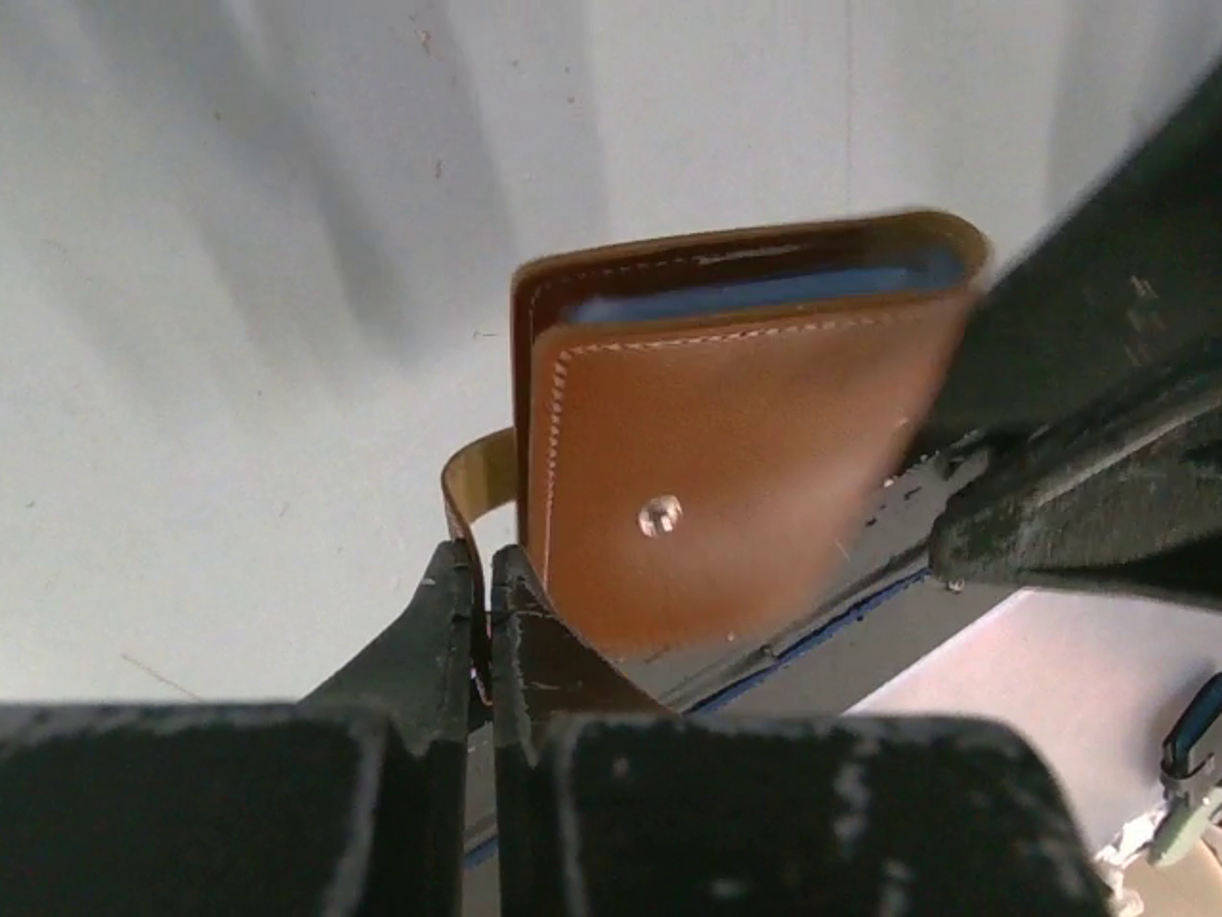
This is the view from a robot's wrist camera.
Input: Looking at the picture, what's the actual width of the tan card holder located at (722, 480)? (in cm) Answer in JSON.
Output: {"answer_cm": 7.2}
